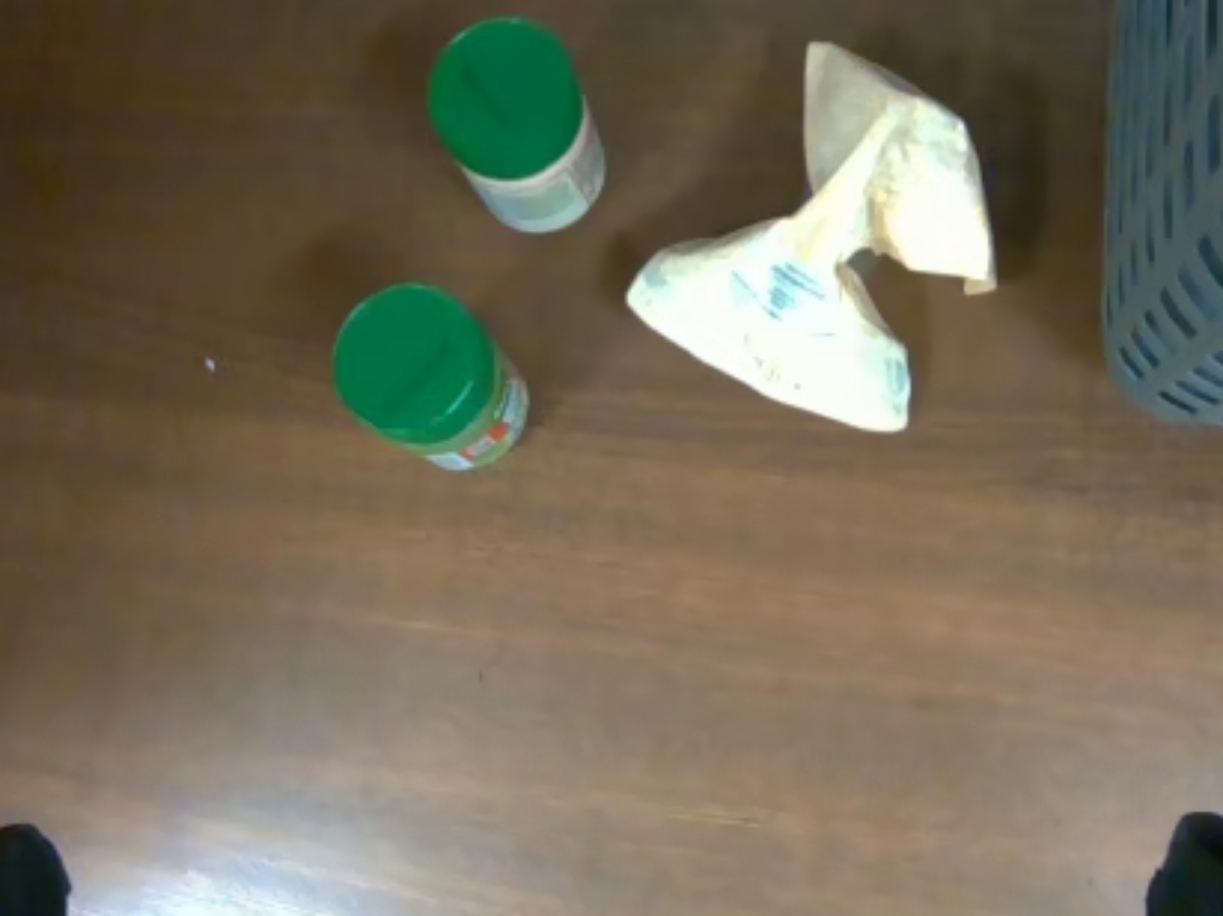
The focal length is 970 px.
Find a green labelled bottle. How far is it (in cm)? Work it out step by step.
Pixel: (429, 385)
Edge pixels: (357, 308), (503, 453)
Span in the image = √((503 − 357)² + (453 − 308)²) = 206 px
Actual span ≈ 9.3 cm
Depth = focal length × actual span ÷ span in the image = 970 × 9.3 ÷ 206 = 43.8 cm
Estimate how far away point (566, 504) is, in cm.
48.0
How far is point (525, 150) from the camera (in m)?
0.432
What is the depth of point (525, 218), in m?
0.483
